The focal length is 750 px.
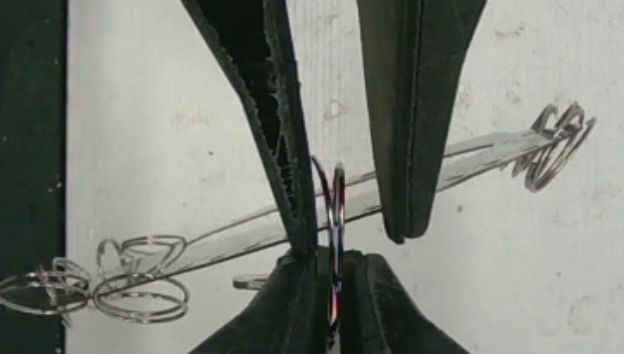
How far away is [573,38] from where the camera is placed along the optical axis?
46.2cm

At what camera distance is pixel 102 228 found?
1.336ft

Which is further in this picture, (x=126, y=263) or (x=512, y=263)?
(x=512, y=263)

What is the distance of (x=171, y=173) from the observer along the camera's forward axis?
41.5 centimetres

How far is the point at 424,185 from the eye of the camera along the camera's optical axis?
0.422 feet

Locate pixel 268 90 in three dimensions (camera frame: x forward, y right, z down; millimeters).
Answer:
(109, -6, -13)

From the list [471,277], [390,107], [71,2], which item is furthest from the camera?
[471,277]

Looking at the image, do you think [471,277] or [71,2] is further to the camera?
[471,277]

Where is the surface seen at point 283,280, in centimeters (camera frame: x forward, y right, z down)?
(12.1, -0.4, 1.7)

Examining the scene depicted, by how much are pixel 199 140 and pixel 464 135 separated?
0.514 feet

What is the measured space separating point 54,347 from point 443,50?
346 mm

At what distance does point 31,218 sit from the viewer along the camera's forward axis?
1.312 feet

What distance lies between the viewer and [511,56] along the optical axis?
0.45 m

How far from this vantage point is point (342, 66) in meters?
0.43

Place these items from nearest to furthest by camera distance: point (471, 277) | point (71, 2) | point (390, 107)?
1. point (390, 107)
2. point (71, 2)
3. point (471, 277)

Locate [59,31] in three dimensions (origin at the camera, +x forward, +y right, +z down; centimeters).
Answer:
(40.6, -13.4, -7.8)

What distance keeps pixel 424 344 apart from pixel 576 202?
39.6 cm

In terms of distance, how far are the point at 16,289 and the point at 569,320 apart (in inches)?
12.61

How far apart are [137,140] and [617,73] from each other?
0.30 m

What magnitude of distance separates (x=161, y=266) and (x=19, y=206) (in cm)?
8.0

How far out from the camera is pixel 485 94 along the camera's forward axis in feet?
1.48

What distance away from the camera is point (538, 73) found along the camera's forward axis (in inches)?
18.00
